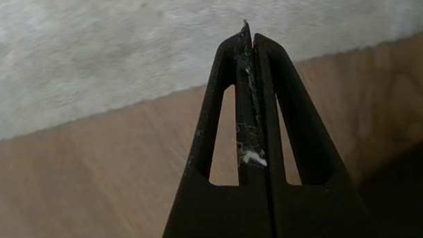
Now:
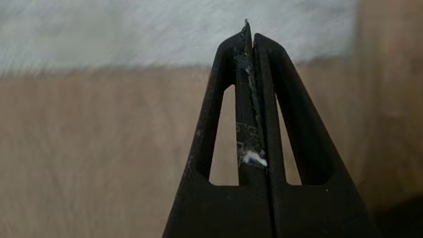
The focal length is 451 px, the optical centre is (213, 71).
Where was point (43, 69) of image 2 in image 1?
[173, 91]
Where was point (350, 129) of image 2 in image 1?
out of view
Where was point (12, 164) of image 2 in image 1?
[154, 181]
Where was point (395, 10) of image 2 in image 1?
out of view
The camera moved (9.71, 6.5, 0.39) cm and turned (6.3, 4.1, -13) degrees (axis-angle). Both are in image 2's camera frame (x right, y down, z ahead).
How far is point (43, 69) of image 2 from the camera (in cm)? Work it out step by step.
Same point in image 1: (173, 91)
Lens distortion: small
Corrected for the turn = (173, 91) rotated by (-6.3, -4.1, 13) degrees = (131, 128)
Disparity in x = 131 - 43 = 88 px
Pixels from centre = 131 - 213 = -82 px
Depth = (focal length * move right - pixels from centre * move ahead) / disparity = (451 * 9.71 - (-82) * 0.39) / 88 = (4379.21 - (-31.98)) / 88 = 4411.19 / 88 = 50.1 cm
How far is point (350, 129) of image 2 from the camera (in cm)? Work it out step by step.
Same point in image 1: out of view, so can't triangulate
Depth ~ 53.1 cm
